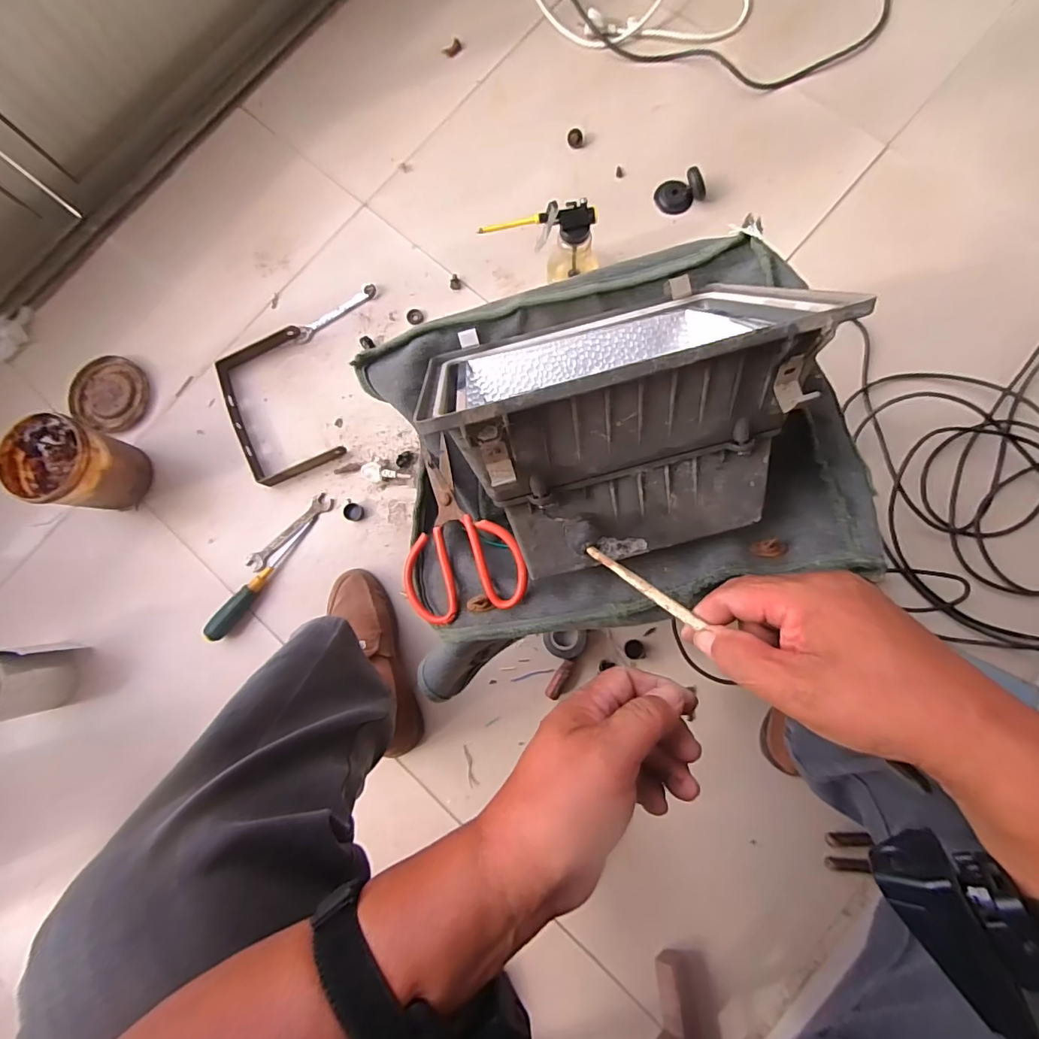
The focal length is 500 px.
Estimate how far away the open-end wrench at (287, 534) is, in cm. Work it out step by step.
Opposite edges: (249, 568), (330, 497)
Physical size across the line of sight ≈ 16.5 cm
Size in pixels = √((330 − 249)² + (568 − 497)²) = 108 px
Distance from the camera = focal length × physical size ÷ size in pixels = 500 × 16.5 ÷ 108 = 76.4 cm
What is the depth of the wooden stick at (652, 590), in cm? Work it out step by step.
Opposite edges: (586, 548), (703, 629)
Physical size across the line of sight ≈ 9.0 cm
Size in pixels = √((703 − 586)² + (629 − 548)²) = 142 px
Distance from the camera = focal length × physical size ÷ size in pixels = 500 × 9.0 ÷ 142 = 31.7 cm
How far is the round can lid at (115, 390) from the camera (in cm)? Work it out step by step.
Opposite edges: (67, 396), (153, 396)
Physical size across the line of sight ≈ 14.0 cm
Size in pixels = 153 − 67 = 86 px
Distance from the camera = focal length × physical size ÷ size in pixels = 500 × 14.0 ÷ 86 = 81.4 cm
